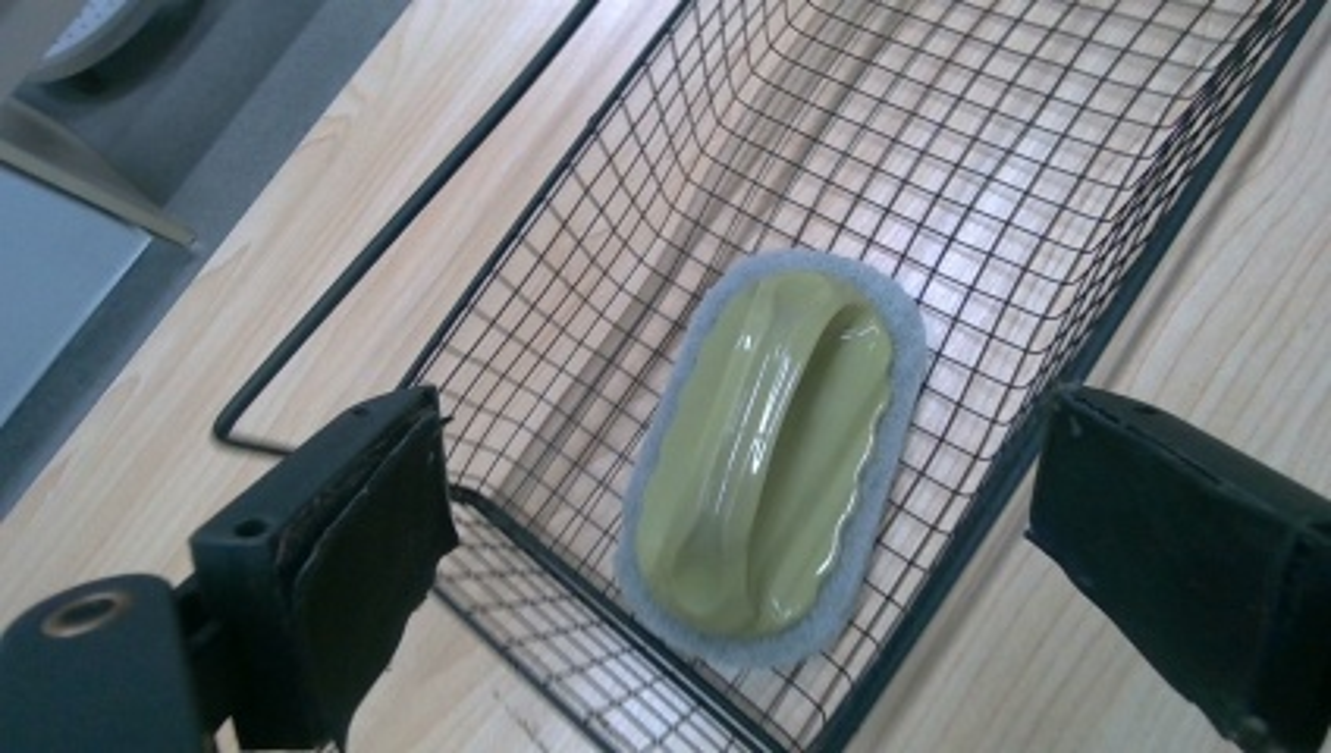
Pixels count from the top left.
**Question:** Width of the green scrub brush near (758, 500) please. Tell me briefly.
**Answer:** Looks like 77 mm.

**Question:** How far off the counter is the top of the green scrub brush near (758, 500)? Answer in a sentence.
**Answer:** Its top is 53 mm up.

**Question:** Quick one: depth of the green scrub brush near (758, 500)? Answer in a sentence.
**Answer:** The camera is 189 mm from the green scrub brush near (758, 500).

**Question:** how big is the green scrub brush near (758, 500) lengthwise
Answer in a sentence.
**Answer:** I'd guess 133 mm.

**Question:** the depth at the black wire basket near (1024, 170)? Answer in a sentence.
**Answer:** Its depth is about 239 mm.

